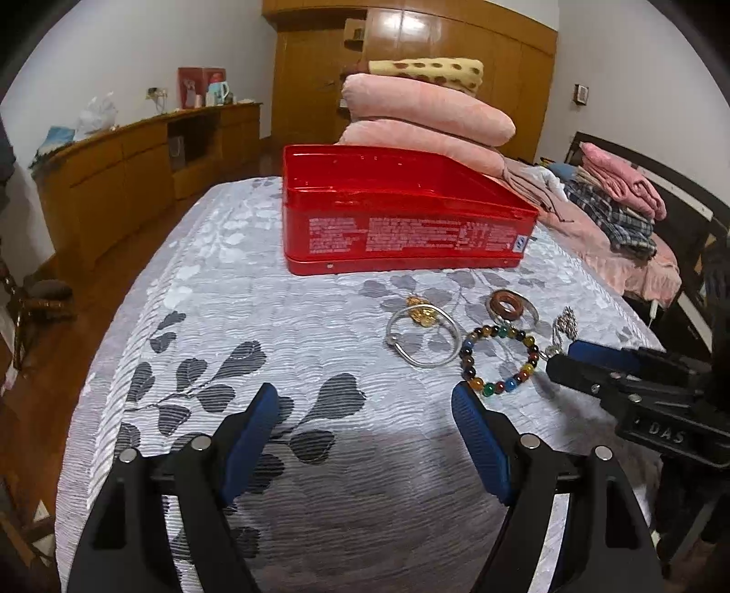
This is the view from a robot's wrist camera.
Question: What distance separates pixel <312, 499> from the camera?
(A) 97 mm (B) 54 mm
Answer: A

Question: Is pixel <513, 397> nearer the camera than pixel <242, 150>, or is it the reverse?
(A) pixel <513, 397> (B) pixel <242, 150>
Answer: A

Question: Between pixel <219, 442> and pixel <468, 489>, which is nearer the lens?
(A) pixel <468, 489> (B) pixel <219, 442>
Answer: B

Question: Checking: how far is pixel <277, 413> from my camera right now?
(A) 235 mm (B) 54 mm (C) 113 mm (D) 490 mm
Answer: C

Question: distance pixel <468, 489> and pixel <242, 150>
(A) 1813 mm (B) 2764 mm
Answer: B

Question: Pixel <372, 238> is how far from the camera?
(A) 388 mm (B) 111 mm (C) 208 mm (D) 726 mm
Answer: C

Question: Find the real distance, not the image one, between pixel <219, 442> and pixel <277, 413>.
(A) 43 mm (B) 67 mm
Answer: A

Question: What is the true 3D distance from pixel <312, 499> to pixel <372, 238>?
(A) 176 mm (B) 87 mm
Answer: A

